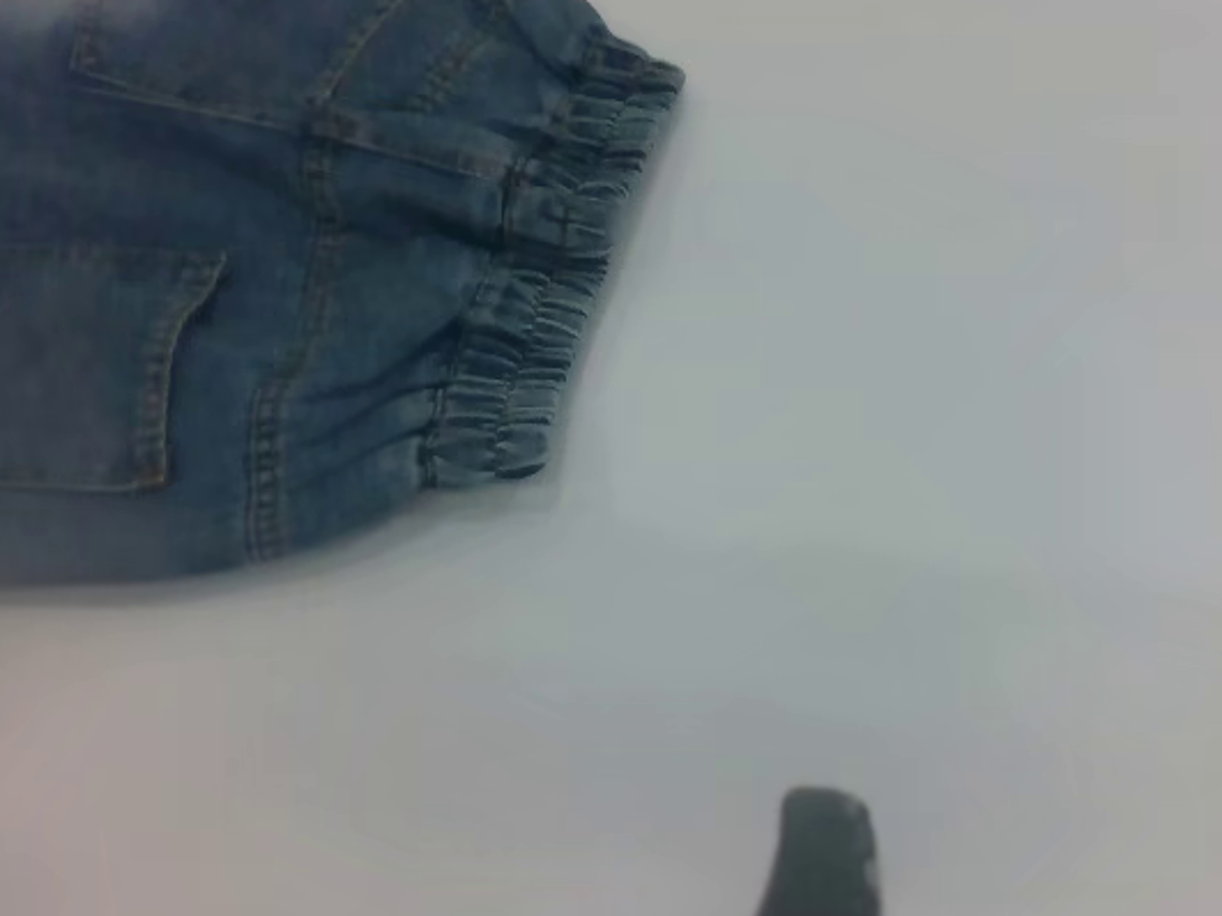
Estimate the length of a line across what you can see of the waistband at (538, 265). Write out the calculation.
Actual span ≈ 3.8 cm
Edge pixels: (500, 252), (597, 287)
Apparent span = √((597 - 500)² + (287 - 252)²) = 103 px
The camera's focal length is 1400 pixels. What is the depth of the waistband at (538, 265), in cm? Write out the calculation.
Distance = focal length × actual span / apparent span = 1400 × 3.8 / 103 = 51.7 cm
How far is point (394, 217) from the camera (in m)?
0.512
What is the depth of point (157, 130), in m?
0.528
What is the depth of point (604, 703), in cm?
45.3
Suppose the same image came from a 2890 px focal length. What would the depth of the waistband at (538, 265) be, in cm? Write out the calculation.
Distance = focal length × actual span / apparent span = 2890 × 3.8 / 103 = 106.6 cm
